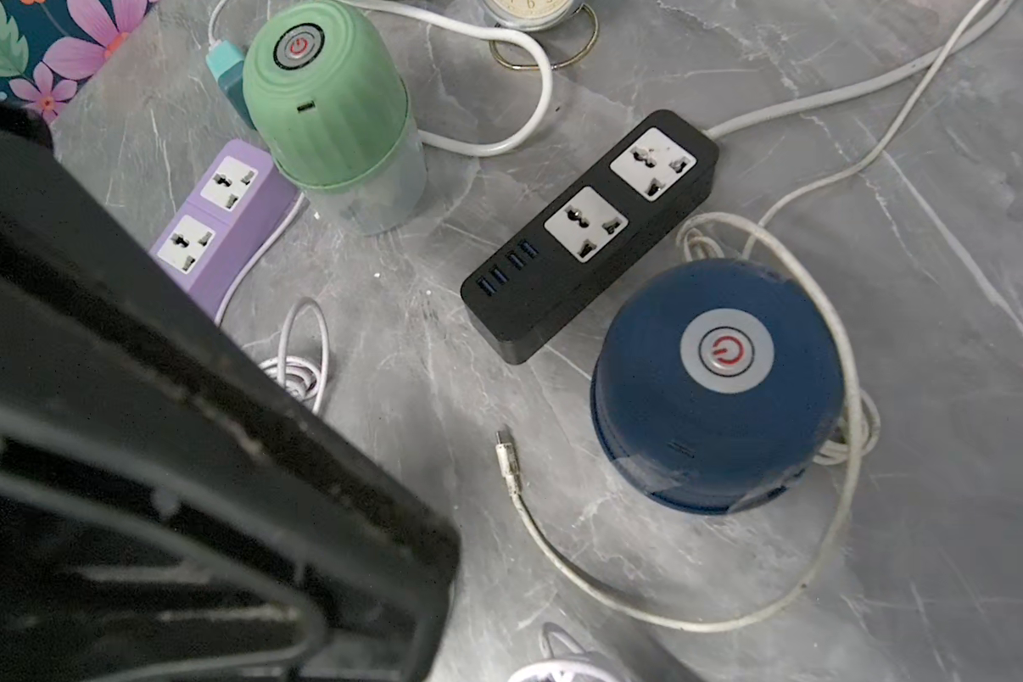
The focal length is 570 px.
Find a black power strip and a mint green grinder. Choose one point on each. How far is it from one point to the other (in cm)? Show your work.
Black power strip: at (645, 182), depth ≈ 31.8 cm
Mint green grinder: at (323, 87), depth ≈ 29.0 cm
Difference across the image ≈ 17.8 cm
Depth difference = 31.8 − 29.0 = 2.8 cm
Total distance = √(difference across the image² + depth difference²) = √(17.8² + 2.8²) = 18.0 cm
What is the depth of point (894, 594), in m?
0.26
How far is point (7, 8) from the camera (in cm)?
51.5
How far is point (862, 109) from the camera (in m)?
0.33
